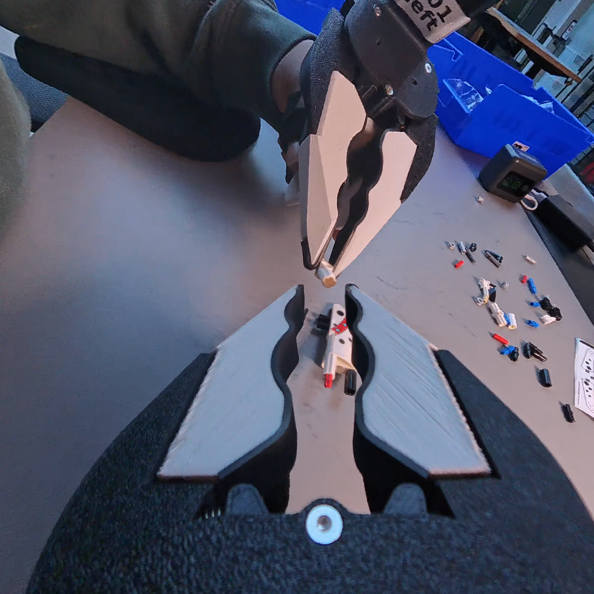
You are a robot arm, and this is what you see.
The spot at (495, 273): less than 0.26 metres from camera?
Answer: no
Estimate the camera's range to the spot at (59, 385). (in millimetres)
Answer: 153 millimetres
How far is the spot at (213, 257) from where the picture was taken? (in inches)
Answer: 9.0 inches
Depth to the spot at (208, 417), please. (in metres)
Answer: 0.075 metres
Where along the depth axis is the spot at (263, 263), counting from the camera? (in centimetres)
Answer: 24.0 centimetres
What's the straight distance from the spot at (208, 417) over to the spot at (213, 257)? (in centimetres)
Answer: 16.6 centimetres
